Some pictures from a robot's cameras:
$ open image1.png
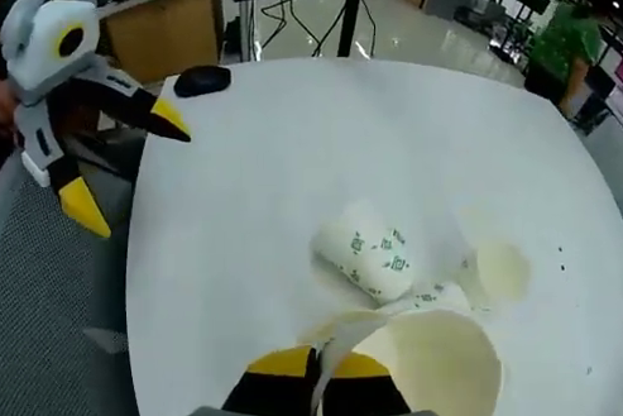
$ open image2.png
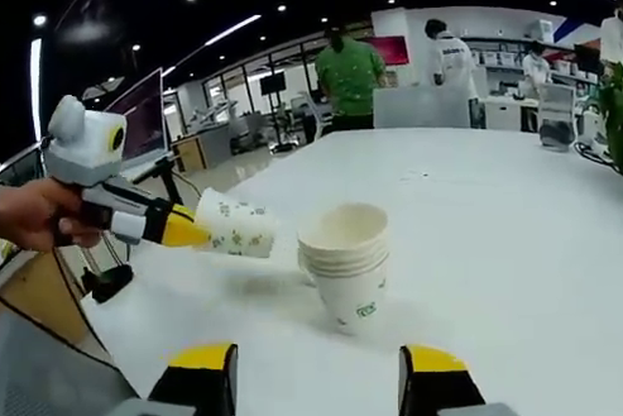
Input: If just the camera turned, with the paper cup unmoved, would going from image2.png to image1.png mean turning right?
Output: no
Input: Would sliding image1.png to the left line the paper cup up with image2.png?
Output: yes
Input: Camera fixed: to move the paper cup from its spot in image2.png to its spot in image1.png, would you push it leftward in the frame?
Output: no
